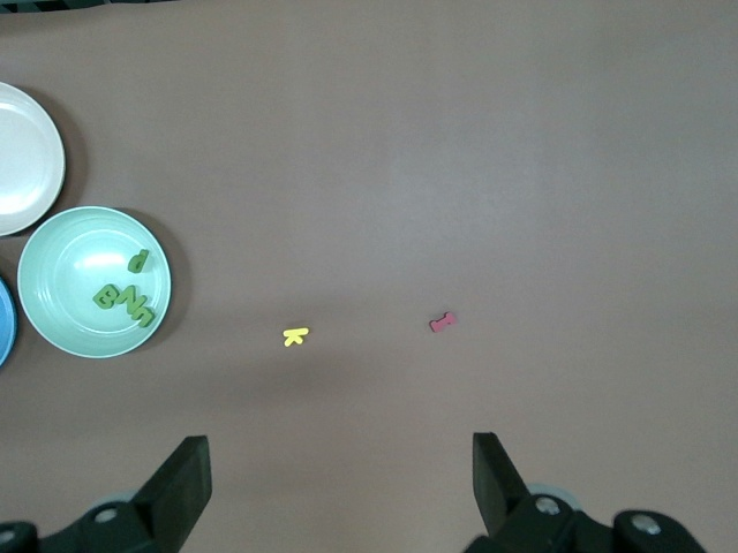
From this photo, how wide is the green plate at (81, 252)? 19.9 centimetres
